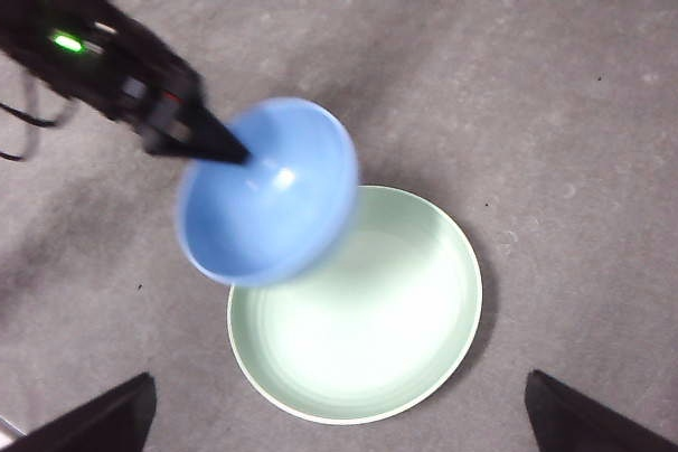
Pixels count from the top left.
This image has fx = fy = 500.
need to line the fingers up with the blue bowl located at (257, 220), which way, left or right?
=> left
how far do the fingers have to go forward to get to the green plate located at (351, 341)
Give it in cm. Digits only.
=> 24.1
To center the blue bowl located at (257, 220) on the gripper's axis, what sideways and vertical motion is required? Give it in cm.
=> left 6.5 and down 3.7
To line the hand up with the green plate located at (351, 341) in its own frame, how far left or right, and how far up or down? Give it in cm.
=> right 0.9 and down 12.5
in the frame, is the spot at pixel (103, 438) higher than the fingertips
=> no
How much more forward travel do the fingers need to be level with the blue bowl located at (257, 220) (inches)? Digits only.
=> 10.9
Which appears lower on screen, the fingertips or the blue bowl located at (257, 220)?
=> the fingertips
